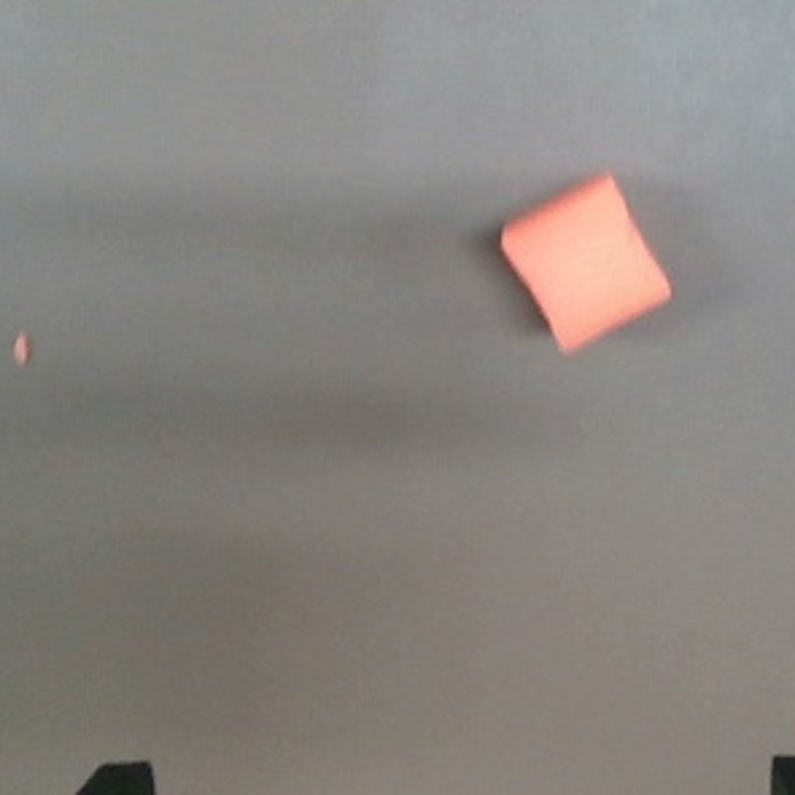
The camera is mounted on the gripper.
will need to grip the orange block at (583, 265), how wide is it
6.6 centimeters
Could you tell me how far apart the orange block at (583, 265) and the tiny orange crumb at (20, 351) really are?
Looks like 31.0 centimeters.
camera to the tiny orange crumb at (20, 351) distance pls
Around 56.4 centimeters.
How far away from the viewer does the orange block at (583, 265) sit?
It's 52.5 centimeters away.
